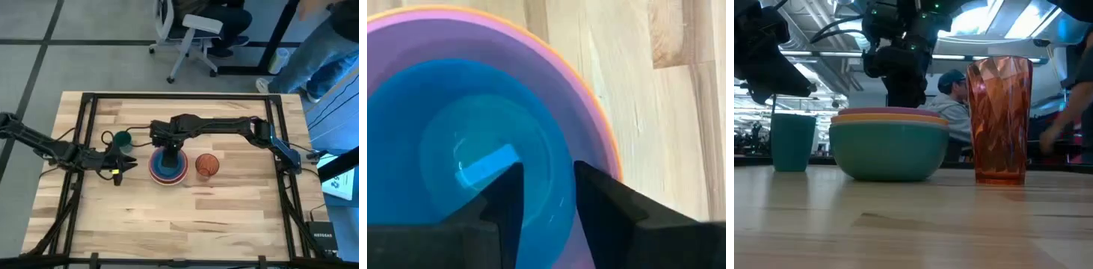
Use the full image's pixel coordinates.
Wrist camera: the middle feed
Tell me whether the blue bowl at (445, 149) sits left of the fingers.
Yes
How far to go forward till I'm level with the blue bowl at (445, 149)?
Around 4.6 cm forward.
